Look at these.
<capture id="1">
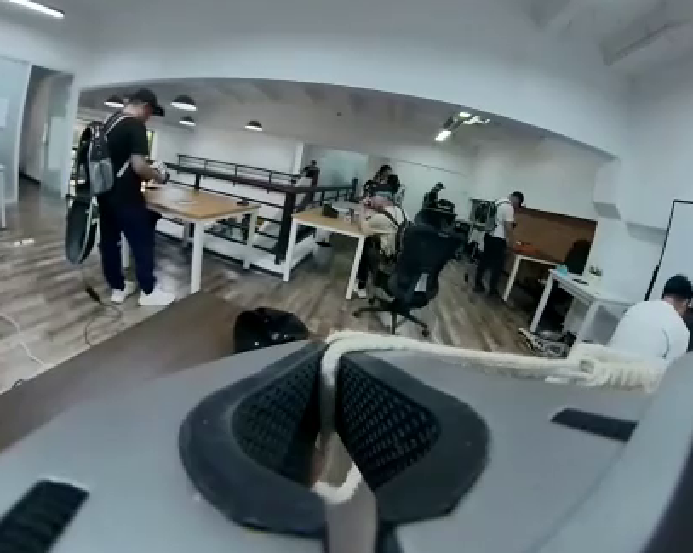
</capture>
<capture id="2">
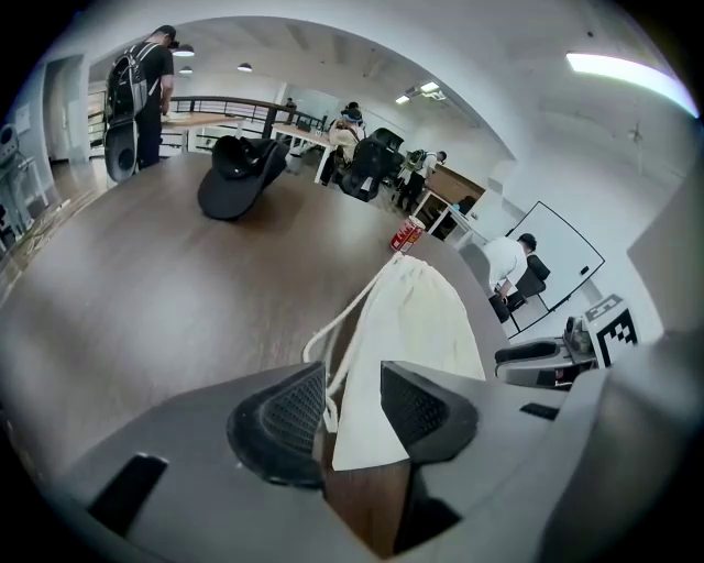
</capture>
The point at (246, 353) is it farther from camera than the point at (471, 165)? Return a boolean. False
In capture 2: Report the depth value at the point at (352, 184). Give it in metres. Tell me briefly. It's roughly 1.69 metres from the lens.
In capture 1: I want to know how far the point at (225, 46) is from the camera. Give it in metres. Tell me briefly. Roughly 1.98 metres from the viewpoint.
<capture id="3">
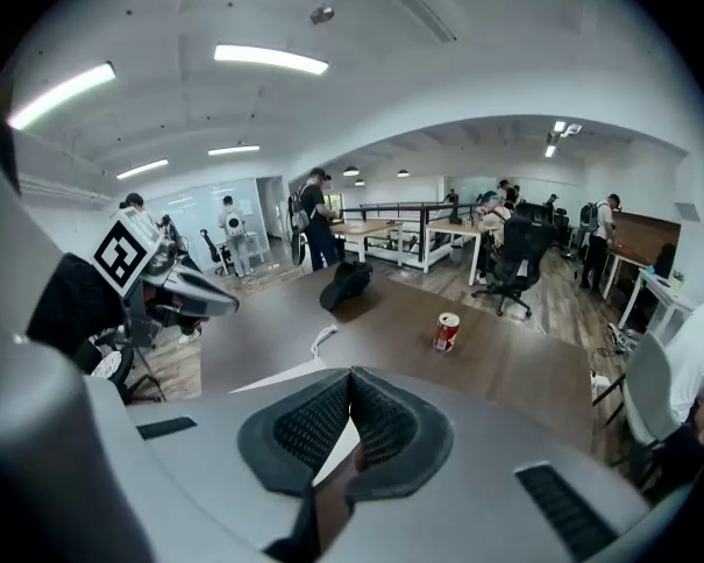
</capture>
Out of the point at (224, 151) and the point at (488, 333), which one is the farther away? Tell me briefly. The point at (224, 151) is further away.
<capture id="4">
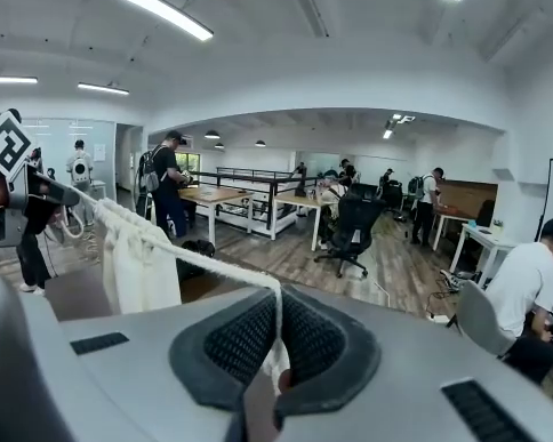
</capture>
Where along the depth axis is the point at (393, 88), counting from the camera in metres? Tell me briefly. The point at (393, 88) sits about 1.58 metres away.
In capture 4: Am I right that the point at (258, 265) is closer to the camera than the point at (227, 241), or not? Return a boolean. True
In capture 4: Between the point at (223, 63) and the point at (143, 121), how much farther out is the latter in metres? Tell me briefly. 1.36 metres.
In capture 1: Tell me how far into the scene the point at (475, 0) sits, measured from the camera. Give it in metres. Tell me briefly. Looks like 1.51 metres.
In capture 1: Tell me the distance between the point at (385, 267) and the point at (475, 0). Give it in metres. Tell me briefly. I get 2.89 metres.
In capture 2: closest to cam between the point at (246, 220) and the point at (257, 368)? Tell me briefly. I'd say the point at (257, 368).
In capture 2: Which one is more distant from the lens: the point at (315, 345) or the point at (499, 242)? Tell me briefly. Looks like the point at (499, 242).
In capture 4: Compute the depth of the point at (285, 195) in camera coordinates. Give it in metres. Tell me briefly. Somewhere near 2.83 metres.
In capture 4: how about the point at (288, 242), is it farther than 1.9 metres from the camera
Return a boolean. True
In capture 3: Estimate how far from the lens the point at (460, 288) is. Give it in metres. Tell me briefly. Approximately 2.06 metres.
